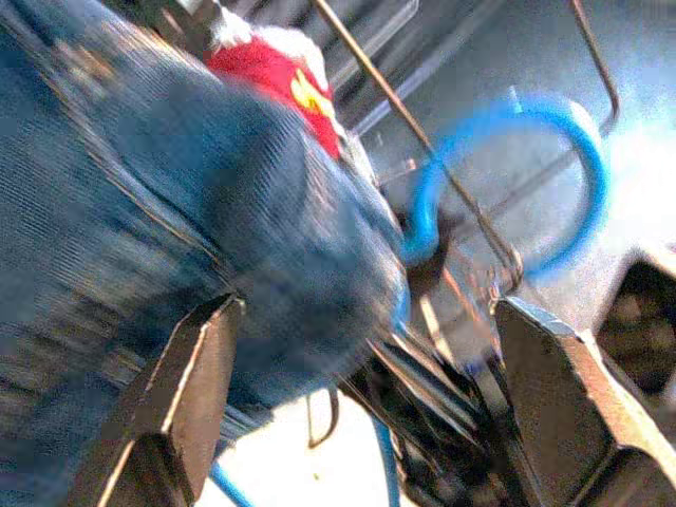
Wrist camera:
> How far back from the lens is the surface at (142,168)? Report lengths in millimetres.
From where the picture was taken, the surface at (142,168) is about 95 millimetres away.
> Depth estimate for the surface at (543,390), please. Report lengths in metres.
The distance from the camera to the surface at (543,390) is 0.085 metres.
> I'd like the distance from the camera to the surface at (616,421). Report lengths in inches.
The z-distance from the camera to the surface at (616,421) is 2.6 inches.
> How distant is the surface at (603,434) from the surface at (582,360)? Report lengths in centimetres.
The estimated distance from the surface at (603,434) to the surface at (582,360) is 1.5 centimetres.
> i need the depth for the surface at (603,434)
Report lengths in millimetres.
The distance from the camera to the surface at (603,434) is 65 millimetres.
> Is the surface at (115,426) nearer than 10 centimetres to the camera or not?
Yes.
